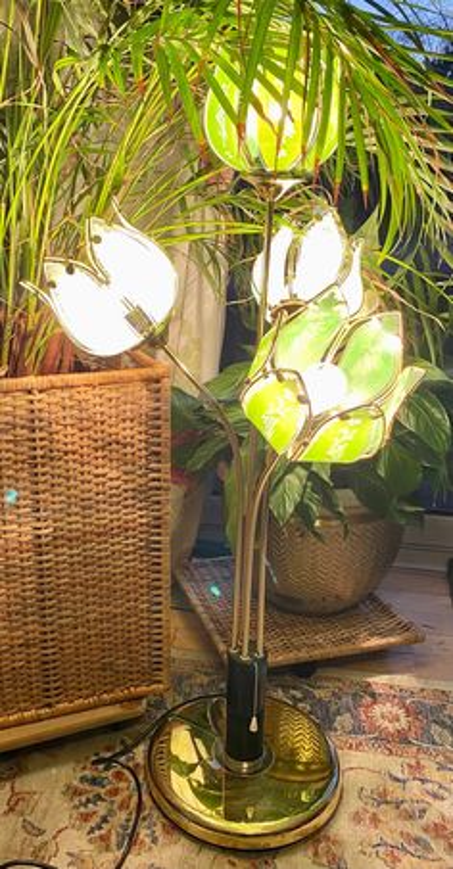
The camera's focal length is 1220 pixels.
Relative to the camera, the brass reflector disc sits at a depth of 1.3 meters.
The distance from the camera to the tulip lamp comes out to 1.1 meters.
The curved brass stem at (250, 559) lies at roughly 1.3 meters from the camera.
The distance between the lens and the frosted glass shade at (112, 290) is 1.2 meters.
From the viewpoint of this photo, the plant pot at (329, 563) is 1.6 meters away.
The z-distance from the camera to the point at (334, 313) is 1.2 meters.
